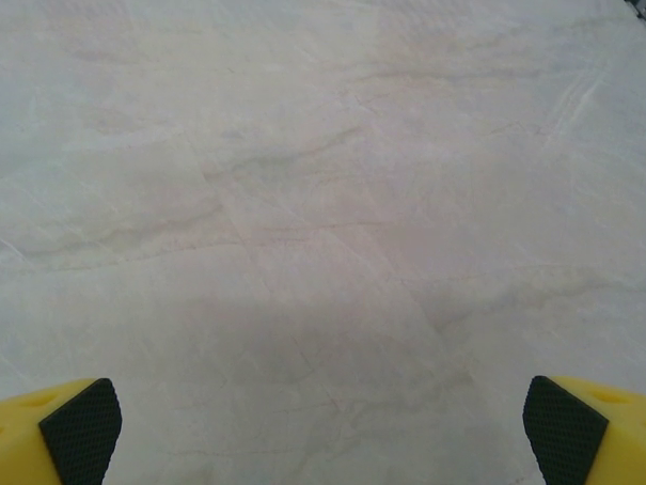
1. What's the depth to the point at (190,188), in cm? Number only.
21.5
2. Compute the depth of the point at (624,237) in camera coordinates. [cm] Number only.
21.9
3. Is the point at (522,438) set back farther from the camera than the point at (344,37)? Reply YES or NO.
NO
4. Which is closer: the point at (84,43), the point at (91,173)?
point at (91,173)
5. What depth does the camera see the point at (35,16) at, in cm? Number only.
29.0
